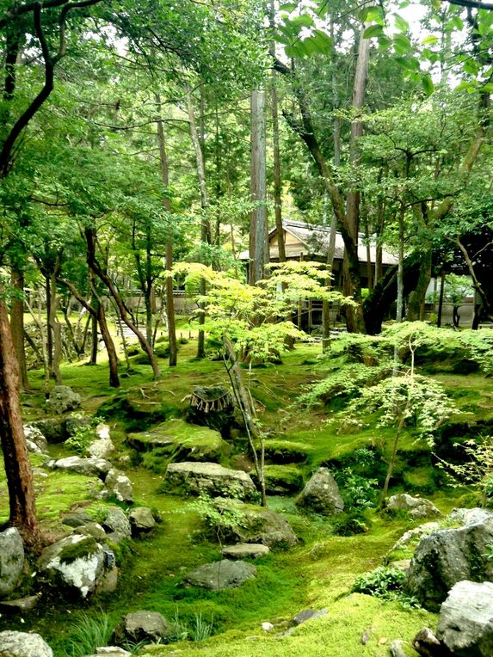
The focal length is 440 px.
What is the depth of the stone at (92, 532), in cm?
459.6
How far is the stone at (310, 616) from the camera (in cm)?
322.9
